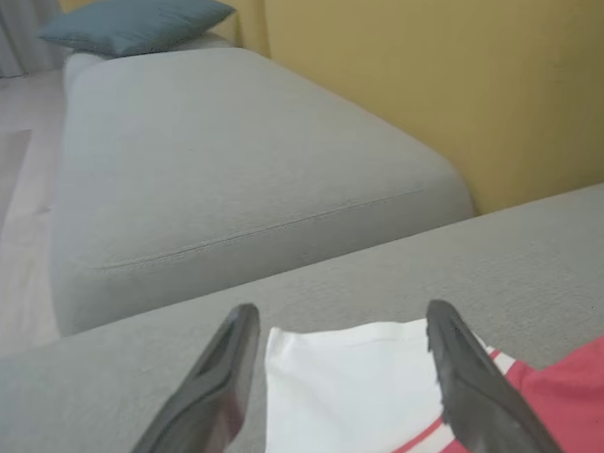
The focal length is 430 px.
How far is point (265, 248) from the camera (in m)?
0.493
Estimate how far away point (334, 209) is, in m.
0.525
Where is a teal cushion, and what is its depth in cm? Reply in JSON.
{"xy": [134, 19], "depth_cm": 127.7}
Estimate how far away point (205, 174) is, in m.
0.545
